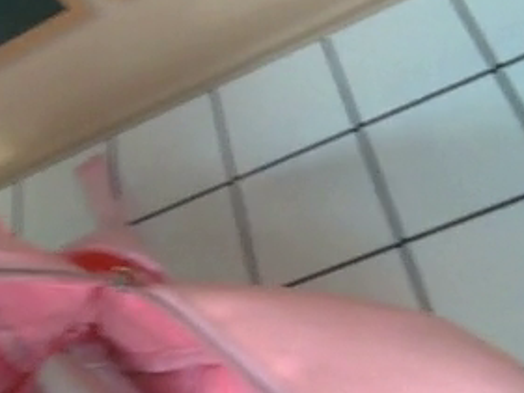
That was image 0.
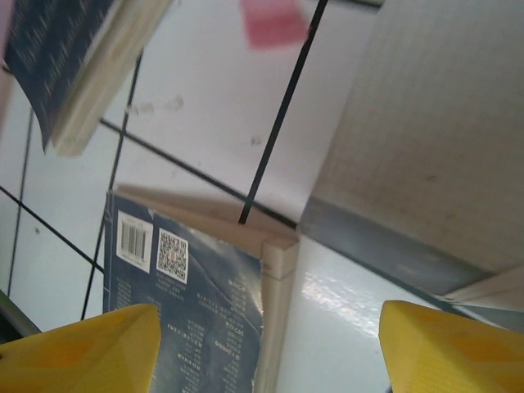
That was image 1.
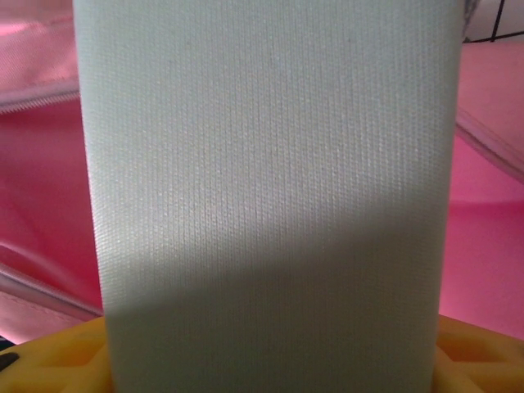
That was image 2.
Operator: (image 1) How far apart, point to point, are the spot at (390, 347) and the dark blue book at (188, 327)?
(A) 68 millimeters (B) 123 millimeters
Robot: B
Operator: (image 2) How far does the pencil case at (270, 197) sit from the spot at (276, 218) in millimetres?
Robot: 4 millimeters
